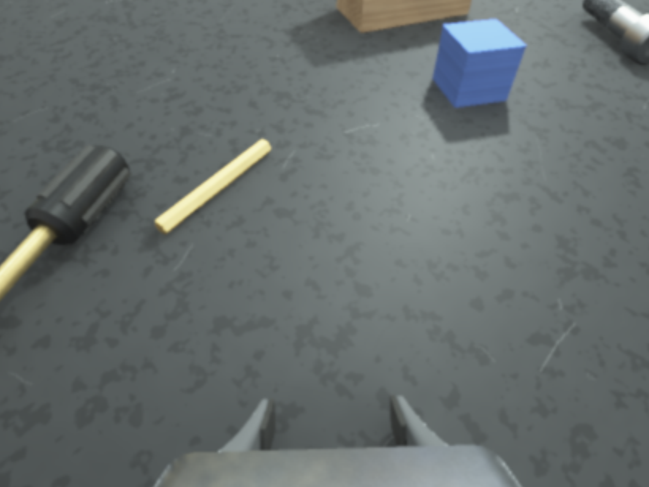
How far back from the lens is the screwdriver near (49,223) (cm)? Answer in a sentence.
The distance between the lens and the screwdriver near (49,223) is 18.9 cm.
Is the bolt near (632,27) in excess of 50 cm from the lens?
No
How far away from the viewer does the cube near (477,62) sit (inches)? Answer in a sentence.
The range from the camera to the cube near (477,62) is 10.1 in.
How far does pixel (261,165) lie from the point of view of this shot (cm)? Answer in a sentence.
Measured from the camera, pixel (261,165) is 24.3 cm away.
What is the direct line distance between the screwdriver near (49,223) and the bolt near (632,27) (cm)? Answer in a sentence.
The screwdriver near (49,223) and the bolt near (632,27) sit about 39.1 cm from each other.
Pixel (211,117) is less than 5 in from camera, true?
No
